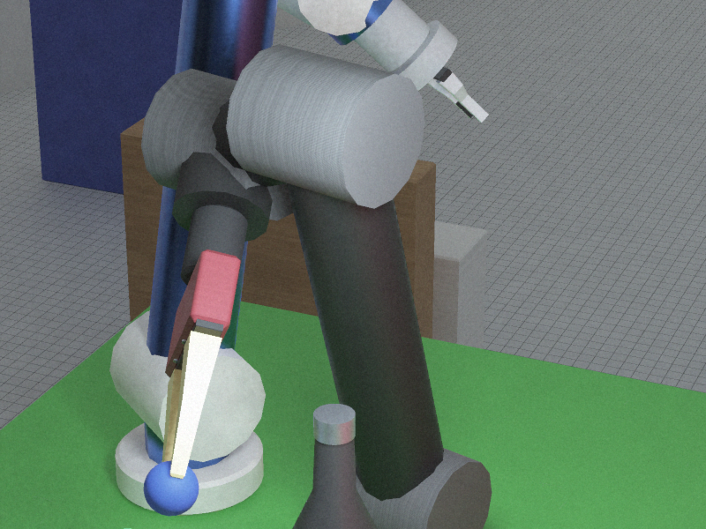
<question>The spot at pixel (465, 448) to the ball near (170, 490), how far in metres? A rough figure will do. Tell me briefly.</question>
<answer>About 0.6 metres, straight-line.</answer>
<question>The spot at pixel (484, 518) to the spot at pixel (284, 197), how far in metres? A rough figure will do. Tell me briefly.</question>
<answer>About 0.4 metres, straight-line.</answer>
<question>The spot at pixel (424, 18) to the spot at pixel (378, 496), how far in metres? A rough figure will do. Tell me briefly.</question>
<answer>About 3.7 metres, straight-line.</answer>
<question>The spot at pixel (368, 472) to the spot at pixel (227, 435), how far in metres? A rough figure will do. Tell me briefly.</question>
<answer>About 0.2 metres, straight-line.</answer>
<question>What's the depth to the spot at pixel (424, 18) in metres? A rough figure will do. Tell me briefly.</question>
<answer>The depth is 5.2 metres.</answer>
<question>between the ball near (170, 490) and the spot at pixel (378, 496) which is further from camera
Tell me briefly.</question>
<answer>I'd go with the spot at pixel (378, 496).</answer>
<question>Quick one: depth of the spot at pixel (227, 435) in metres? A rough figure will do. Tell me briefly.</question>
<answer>Somewhere near 1.8 metres.</answer>
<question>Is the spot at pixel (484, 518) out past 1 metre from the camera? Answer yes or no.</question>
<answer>Yes.</answer>
